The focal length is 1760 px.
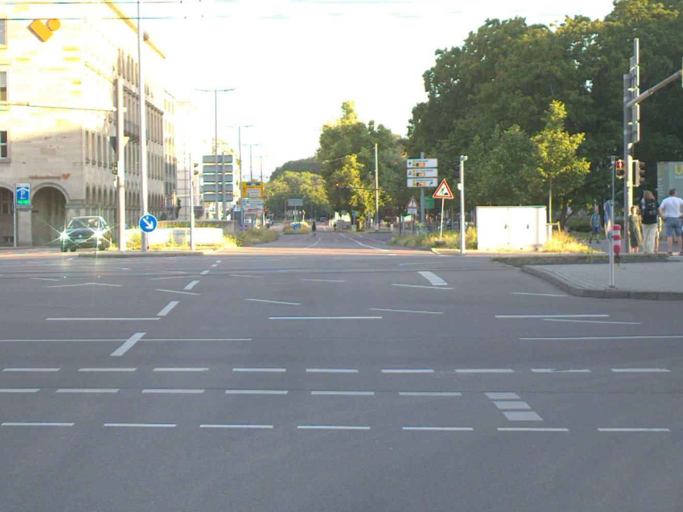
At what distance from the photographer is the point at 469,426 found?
12.7 m

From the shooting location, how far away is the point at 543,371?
16493 mm

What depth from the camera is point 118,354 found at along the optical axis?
58.7ft

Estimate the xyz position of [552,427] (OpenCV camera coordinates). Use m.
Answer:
(1.49, 1.21, 12.48)

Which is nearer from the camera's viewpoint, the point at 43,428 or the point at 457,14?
the point at 43,428

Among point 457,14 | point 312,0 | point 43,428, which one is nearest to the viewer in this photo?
point 43,428

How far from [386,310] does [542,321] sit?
9.67 ft

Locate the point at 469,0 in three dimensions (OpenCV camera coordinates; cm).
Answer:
(261, -520, 3614)

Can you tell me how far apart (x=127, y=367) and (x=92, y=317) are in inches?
254

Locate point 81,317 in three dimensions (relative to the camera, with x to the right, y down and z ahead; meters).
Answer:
(-3.43, 0.81, 23.17)

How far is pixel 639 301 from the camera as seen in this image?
25.4 metres

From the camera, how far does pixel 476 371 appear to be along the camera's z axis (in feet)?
54.1

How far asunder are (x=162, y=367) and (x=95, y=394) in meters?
2.23

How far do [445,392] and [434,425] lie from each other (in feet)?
7.40

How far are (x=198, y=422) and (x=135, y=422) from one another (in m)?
0.46

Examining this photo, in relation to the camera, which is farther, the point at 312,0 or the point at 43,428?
the point at 312,0

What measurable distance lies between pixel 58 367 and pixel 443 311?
822cm

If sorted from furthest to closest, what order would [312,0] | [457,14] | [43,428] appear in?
[457,14]
[312,0]
[43,428]

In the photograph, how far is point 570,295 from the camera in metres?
26.8

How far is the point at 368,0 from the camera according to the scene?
36178mm

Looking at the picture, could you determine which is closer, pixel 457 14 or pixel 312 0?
pixel 312 0

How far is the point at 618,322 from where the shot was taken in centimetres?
2180

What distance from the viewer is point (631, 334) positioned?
66.4 feet
